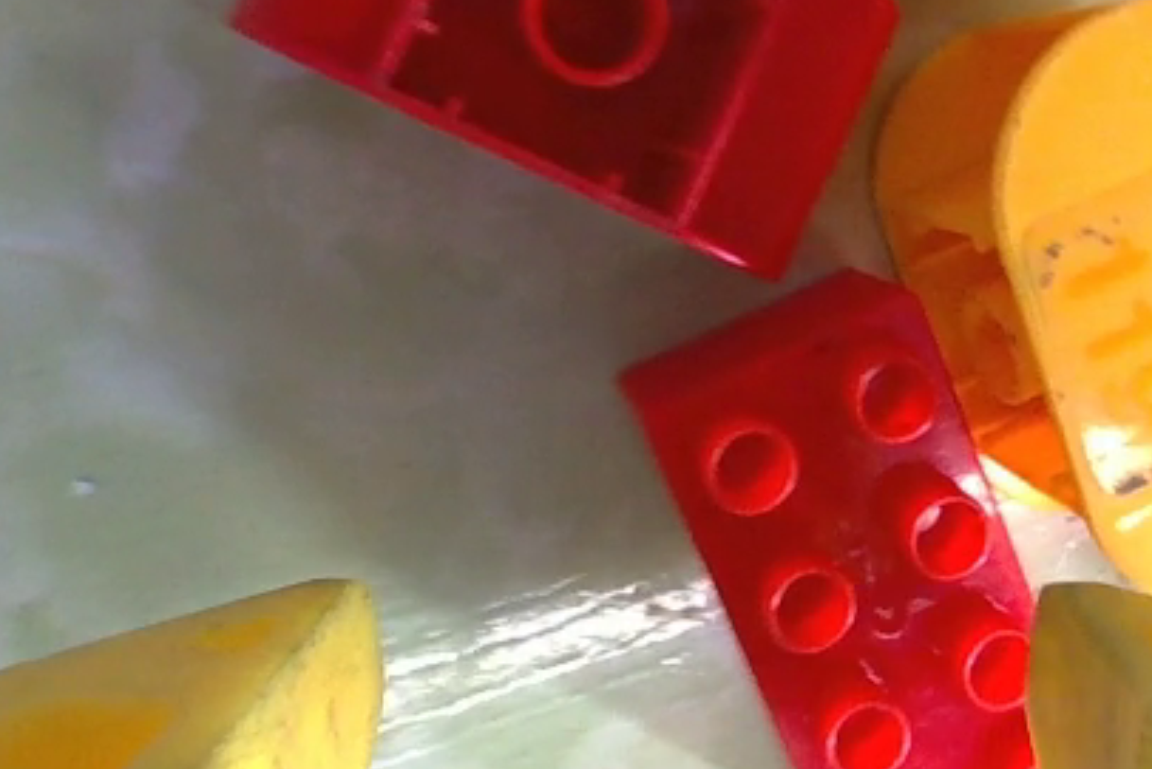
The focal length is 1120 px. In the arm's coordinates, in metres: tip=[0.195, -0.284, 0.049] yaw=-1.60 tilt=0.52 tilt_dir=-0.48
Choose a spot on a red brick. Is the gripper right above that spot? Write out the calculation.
Red brick: at (875, 591)
Spot straight below the gripper: (664, 512)
Offset right in the image ≈ 0.021 m
Offset up in the image ≈ -0.010 m
Image right, in the arm's axes = (cos(yaw), sin(yaw)) = (cos(-1.60), sin(-1.60)) = (-0.029, -1.000)
Image up, in the arm's axes = (-sin(yaw), cos(yaw)) = (1.000, -0.029)
Move = offset right × image right + offset up × image up = 0.021 × (-0.029, -1.000) + (-0.010) × (1.000, -0.029) = (-0.011, -0.021) m
Target = tip + move = (0.195, -0.284) + (-0.011, -0.021) = (0.184, -0.305) m
Distance to move = √((-0.011)² + (-0.021)²) = 0.024 m
Lined up (within 0.02 m)? 0.024 ≥ 0.02, so no
